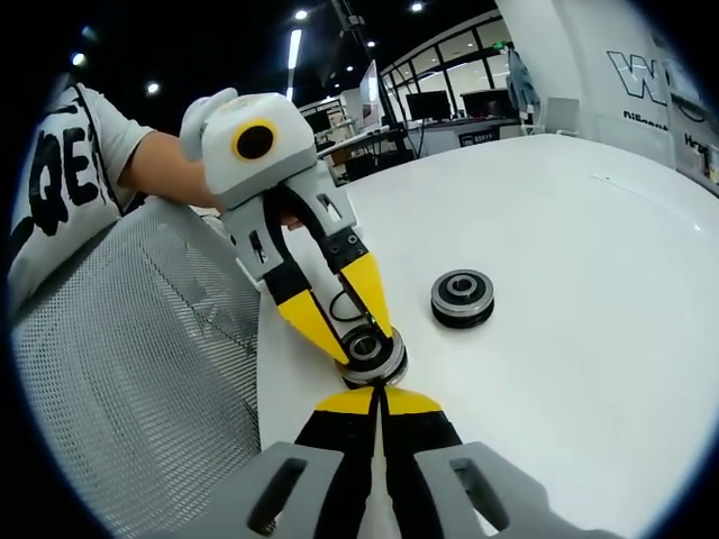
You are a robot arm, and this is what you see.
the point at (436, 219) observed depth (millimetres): 284
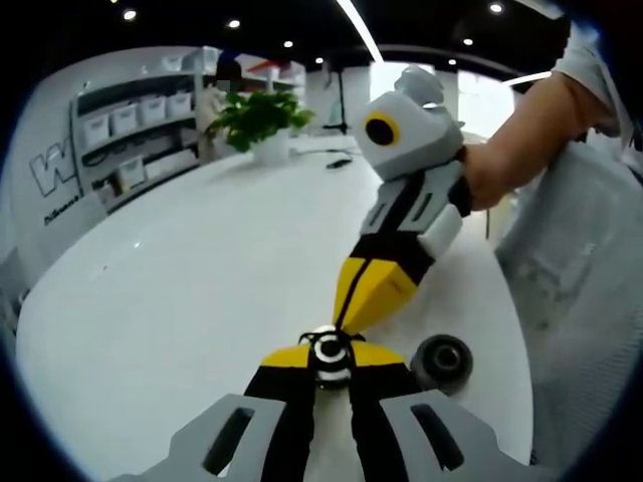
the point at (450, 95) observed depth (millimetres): 3282
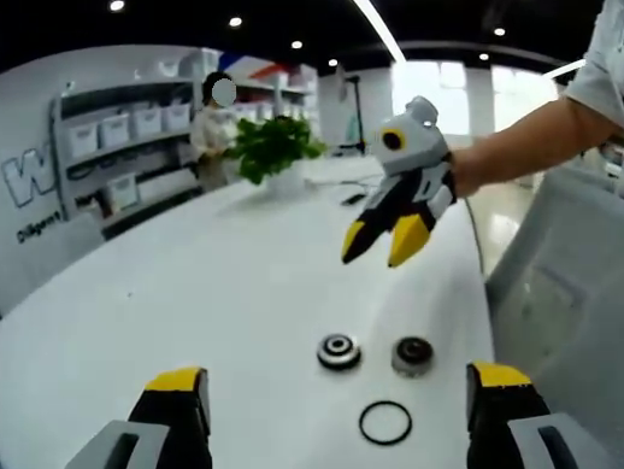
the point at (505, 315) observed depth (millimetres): 256
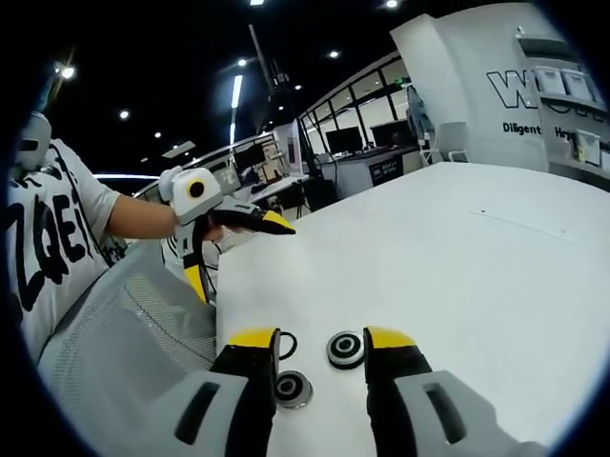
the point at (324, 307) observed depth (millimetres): 271
